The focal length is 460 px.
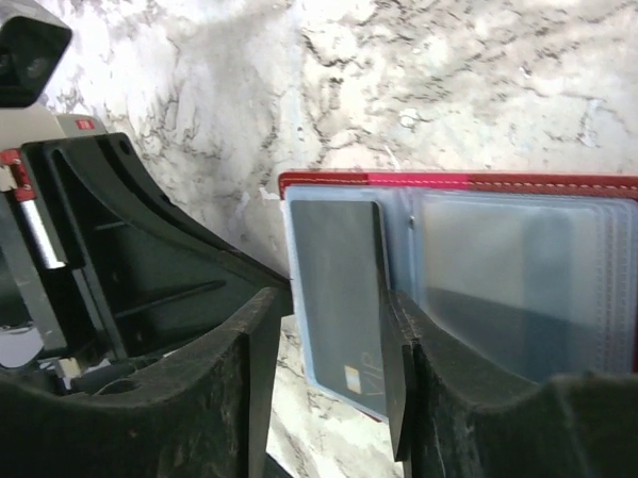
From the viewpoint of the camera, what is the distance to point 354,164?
180mm

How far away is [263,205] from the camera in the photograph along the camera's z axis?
0.238m

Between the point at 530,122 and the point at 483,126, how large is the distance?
0.58 inches

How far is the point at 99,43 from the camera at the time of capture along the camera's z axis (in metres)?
0.374

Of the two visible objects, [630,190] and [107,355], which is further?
[107,355]

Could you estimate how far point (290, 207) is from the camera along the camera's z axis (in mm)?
202

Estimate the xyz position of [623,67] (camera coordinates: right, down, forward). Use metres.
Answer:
(0.071, -0.040, 0.102)

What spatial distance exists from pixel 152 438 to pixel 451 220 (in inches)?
4.30

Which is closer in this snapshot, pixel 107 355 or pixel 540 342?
pixel 540 342

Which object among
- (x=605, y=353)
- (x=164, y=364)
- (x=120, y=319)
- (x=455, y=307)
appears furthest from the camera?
(x=120, y=319)

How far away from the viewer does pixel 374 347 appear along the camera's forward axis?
17.7cm

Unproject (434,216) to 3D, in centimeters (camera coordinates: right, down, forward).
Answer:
(3.7, -0.7, 14.6)

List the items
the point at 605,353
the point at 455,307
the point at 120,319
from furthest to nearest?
the point at 120,319
the point at 455,307
the point at 605,353

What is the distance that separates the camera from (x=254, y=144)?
0.763ft

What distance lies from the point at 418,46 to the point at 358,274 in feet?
0.270

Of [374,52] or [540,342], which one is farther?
[374,52]

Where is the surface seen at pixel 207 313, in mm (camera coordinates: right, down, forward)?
(-52, 35, 220)

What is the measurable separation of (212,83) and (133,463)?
22.6 cm

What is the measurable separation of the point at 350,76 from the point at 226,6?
93 millimetres

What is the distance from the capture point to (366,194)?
16.8 centimetres

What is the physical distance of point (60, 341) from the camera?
0.196 metres

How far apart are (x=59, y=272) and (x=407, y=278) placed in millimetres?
146

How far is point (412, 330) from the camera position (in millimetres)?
104
